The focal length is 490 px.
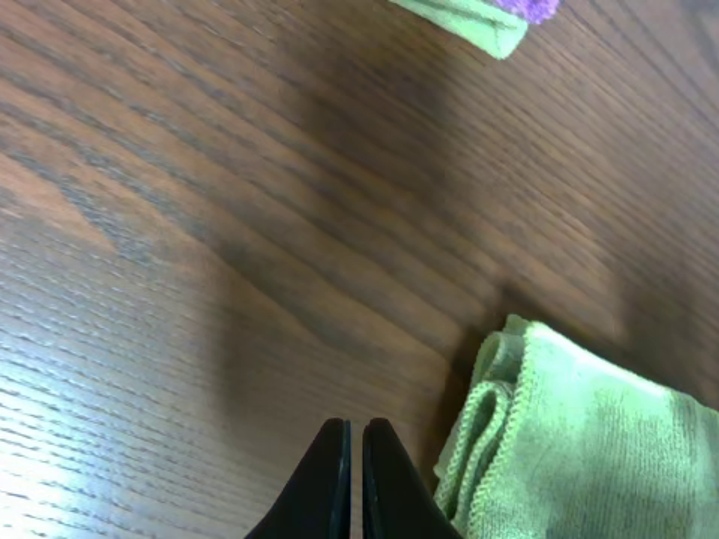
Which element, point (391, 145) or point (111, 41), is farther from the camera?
point (391, 145)

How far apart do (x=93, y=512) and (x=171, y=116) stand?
0.13 meters

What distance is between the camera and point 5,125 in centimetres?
14.8

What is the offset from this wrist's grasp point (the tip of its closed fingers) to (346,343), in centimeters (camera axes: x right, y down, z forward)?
(-0.3, -0.6, 9.1)

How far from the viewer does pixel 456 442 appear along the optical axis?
0.577 ft

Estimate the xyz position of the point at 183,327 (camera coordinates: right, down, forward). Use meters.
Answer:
(-0.060, 0.020, 0.165)

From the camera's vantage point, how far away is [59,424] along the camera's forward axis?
5.92 inches

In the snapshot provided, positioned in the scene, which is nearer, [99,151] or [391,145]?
[99,151]

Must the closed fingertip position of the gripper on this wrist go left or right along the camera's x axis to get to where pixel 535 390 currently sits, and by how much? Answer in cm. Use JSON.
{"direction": "right", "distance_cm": 6.4}

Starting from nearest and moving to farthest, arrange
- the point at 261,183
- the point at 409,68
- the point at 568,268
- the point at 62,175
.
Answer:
the point at 62,175, the point at 261,183, the point at 409,68, the point at 568,268

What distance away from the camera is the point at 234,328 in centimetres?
17.1

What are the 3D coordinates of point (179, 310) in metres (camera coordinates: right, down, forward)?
(-0.061, 0.014, 0.165)

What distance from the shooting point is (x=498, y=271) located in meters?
0.21

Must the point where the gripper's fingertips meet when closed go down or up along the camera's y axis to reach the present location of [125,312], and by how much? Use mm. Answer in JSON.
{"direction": "up", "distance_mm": 20}

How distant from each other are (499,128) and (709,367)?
176 mm

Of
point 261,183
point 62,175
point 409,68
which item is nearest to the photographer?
point 62,175

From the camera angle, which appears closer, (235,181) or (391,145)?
(235,181)

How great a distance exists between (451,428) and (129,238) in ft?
0.47

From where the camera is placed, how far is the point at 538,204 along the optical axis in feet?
0.73

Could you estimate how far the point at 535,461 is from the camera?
16.9 centimetres

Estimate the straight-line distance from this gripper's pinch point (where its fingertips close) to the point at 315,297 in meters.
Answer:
0.09

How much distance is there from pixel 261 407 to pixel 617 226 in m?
0.19

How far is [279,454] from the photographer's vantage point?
0.576 ft

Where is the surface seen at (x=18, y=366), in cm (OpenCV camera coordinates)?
(-10.5, 3.0, 14.7)

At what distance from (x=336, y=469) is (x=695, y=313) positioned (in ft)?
0.85

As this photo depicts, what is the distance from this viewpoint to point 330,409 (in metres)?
0.18

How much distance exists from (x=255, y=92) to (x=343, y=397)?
0.12m
